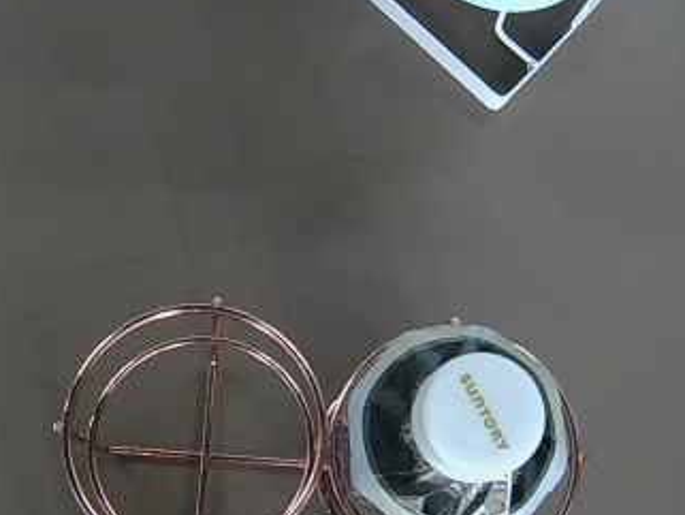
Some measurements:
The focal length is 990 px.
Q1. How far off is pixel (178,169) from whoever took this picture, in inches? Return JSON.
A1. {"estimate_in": 18.4}

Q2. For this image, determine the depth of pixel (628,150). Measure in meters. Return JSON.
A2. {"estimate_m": 0.494}

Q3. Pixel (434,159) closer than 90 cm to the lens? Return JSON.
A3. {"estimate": true}

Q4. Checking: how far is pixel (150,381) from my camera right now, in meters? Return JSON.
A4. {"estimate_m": 0.442}

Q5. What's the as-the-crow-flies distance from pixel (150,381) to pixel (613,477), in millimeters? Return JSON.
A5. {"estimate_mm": 218}

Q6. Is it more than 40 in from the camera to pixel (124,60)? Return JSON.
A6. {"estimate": false}

